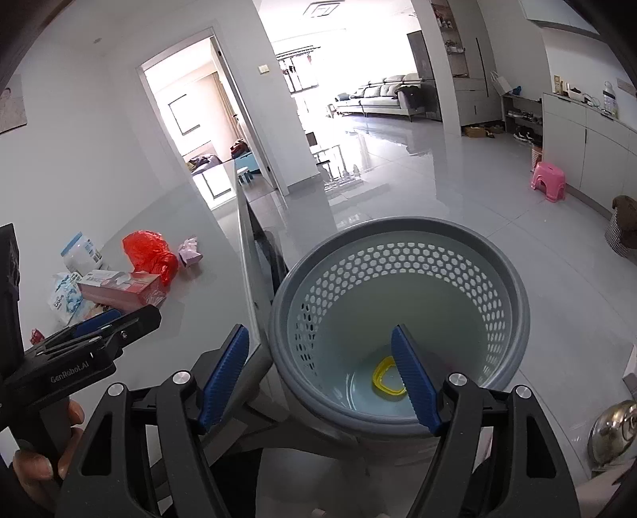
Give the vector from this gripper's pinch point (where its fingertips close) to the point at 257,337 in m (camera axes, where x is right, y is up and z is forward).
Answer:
(-0.058, -0.023, 0.083)

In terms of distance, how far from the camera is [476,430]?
4.7cm

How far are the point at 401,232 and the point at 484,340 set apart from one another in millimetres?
181

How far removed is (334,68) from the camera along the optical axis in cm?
489.7

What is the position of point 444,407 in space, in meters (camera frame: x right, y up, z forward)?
(0.040, -0.043, 0.063)

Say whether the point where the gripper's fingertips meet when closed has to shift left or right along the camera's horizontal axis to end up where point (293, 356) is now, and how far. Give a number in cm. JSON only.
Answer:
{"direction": "left", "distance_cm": 2.7}

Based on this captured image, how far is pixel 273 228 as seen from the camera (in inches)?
78.64

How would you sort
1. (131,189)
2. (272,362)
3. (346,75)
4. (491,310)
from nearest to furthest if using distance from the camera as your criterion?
1. (272,362)
2. (491,310)
3. (131,189)
4. (346,75)

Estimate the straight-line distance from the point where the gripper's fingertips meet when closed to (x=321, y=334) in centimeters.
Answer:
21.2

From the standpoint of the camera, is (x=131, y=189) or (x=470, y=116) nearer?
(x=131, y=189)

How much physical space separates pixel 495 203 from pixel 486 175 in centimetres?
50.9

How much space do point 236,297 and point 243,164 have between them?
3737 mm

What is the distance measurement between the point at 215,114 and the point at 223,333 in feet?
20.89

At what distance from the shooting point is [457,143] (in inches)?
93.72

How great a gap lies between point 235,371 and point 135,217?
133.8 cm

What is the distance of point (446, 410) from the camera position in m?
0.06

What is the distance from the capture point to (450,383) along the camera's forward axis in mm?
68

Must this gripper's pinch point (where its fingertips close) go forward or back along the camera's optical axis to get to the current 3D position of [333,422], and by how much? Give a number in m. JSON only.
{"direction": "forward", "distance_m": 0.027}

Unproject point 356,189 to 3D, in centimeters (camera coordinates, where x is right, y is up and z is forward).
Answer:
(33.0, 74.5, 210.0)

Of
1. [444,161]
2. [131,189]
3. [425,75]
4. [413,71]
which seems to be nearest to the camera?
[131,189]

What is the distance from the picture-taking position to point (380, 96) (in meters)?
4.16

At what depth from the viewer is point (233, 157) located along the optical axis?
365.6 cm

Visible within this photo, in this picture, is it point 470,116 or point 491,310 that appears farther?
point 470,116

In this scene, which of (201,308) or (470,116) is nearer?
(201,308)

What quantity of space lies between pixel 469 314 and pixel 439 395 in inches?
10.71

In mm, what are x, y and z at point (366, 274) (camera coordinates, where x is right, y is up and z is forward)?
(68, -4, 360)

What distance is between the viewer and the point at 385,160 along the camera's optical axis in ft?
8.03
